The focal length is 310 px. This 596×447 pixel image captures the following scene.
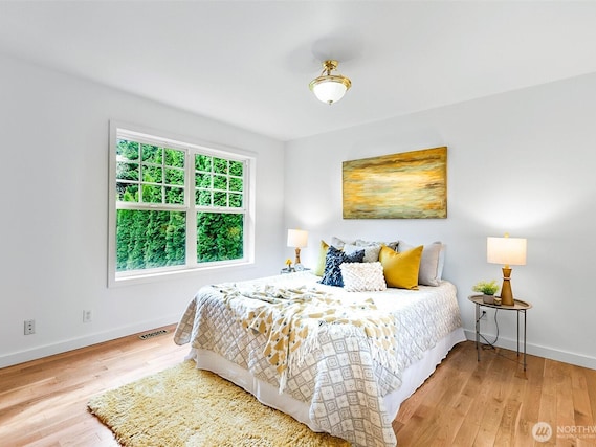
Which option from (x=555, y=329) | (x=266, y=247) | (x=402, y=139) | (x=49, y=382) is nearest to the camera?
(x=49, y=382)

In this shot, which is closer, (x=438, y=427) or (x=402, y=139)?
(x=438, y=427)

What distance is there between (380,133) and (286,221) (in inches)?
75.0

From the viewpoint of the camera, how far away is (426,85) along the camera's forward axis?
9.35 ft

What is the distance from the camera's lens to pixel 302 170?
4.62m

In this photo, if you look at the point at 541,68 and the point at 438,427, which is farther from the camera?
the point at 541,68

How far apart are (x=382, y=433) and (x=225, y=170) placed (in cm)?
352

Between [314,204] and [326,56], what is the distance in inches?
93.7

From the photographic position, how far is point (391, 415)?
1.85 m

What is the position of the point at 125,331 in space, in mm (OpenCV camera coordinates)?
(-1775, 1108, 3124)

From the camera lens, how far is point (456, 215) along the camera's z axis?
3.28 m

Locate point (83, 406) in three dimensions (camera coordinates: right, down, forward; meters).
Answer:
(-1.39, 1.19, 1.97)

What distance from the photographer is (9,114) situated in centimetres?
244

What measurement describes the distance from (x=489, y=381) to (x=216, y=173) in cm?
361

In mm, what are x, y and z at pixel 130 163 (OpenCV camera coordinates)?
(-1804, -642, 3275)

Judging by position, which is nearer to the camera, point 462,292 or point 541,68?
point 541,68

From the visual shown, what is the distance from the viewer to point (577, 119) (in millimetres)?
2675

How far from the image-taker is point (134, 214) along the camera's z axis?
10.8 ft

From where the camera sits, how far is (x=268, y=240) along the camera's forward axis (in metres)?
4.65

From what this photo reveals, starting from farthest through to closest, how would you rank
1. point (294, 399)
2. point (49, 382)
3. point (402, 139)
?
point (402, 139) → point (49, 382) → point (294, 399)

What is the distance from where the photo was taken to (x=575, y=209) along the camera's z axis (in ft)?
8.79

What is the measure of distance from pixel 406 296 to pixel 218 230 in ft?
8.49

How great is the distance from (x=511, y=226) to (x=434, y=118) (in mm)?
1372
